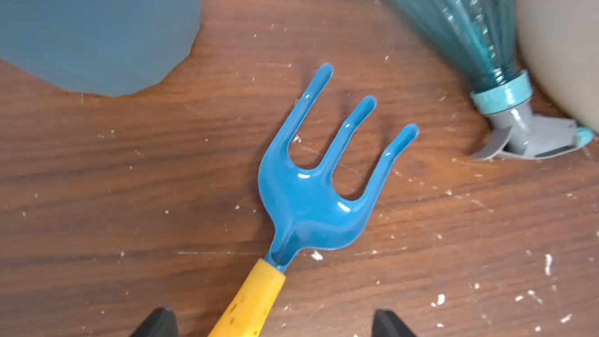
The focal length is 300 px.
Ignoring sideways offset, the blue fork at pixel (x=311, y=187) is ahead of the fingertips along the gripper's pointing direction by 3 inches.
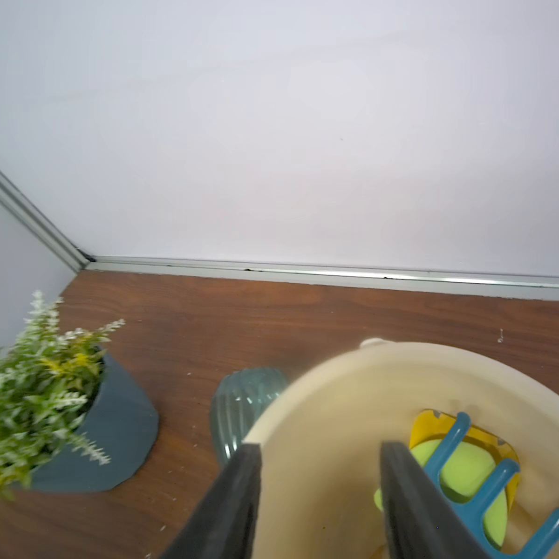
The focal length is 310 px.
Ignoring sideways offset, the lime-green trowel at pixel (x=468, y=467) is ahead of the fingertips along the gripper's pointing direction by 2 inches.
